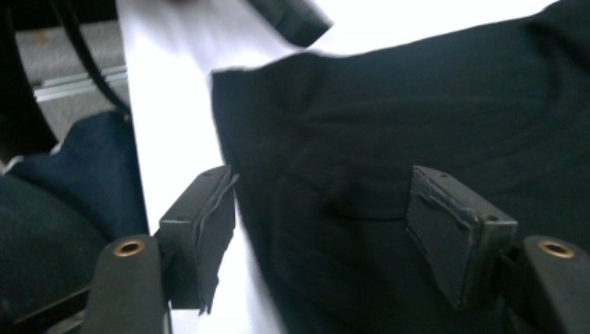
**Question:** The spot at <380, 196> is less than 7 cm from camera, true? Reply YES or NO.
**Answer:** NO

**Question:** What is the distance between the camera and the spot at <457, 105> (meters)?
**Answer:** Close to 0.177 m.

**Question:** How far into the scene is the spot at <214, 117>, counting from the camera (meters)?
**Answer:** The camera is 0.167 m from the spot at <214, 117>.

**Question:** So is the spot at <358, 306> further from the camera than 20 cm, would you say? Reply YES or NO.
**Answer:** NO

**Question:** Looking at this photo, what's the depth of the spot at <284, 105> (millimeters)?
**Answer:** 173 mm.

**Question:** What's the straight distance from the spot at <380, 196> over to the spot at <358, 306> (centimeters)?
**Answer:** approx 5.0 cm

